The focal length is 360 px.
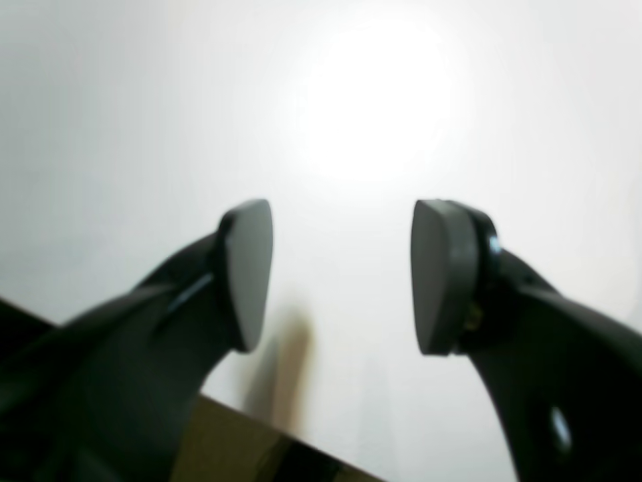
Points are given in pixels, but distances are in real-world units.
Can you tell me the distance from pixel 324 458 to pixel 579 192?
0.686ft

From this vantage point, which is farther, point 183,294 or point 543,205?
point 543,205

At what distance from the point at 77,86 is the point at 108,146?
0.030 meters

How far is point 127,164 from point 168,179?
0.061 ft

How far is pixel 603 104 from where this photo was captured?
0.710 ft

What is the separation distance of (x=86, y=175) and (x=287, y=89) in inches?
3.96

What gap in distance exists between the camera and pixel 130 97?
17.4cm

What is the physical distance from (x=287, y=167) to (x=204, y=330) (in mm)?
114

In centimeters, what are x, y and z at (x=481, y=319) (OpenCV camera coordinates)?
(3.8, 1.9, 8.3)

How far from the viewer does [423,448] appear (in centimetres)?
18.4

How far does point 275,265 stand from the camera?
0.179 meters

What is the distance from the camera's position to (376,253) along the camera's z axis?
0.614 ft

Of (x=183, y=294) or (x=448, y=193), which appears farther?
(x=448, y=193)

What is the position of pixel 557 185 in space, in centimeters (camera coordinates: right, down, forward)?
(14.1, -3.3, 20.7)

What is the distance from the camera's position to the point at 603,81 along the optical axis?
0.217 m

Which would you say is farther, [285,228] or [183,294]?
[285,228]

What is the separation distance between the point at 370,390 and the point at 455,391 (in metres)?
0.048

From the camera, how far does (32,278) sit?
16.3cm

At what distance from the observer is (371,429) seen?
0.181 m

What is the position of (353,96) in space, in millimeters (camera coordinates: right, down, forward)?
(17, -76, 190)

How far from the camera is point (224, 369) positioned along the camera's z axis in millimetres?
172
